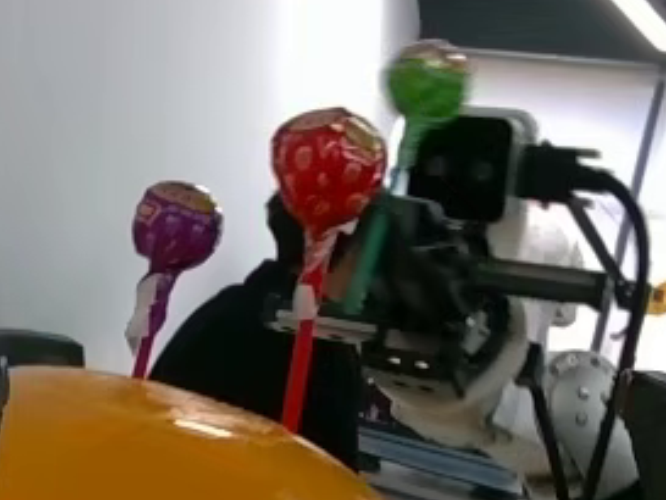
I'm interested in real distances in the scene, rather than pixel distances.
- line length the point at (x=420, y=303) to the point at (x=406, y=274): 16mm
- the point at (x=584, y=386) observed depth: 418mm
- lens-to-point at (x=420, y=303) distance: 337mm
